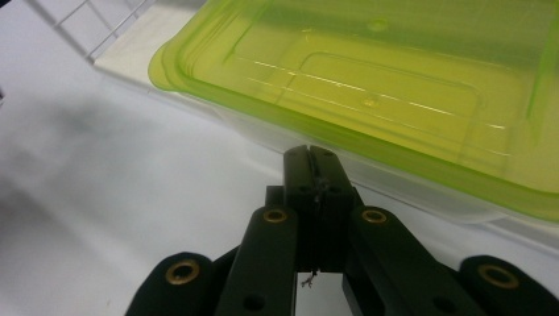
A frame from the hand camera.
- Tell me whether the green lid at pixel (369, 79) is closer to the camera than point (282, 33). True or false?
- true
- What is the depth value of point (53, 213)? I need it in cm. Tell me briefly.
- 16.7 cm from the camera.
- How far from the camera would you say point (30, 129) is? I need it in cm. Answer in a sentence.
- It's about 20.9 cm away.
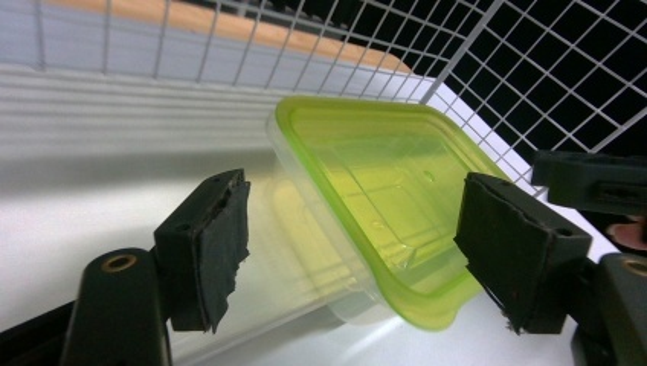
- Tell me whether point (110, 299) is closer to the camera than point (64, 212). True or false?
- true
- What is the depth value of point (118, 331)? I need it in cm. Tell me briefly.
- 4.4 cm from the camera.
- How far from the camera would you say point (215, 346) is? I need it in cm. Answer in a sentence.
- It's about 12.1 cm away.
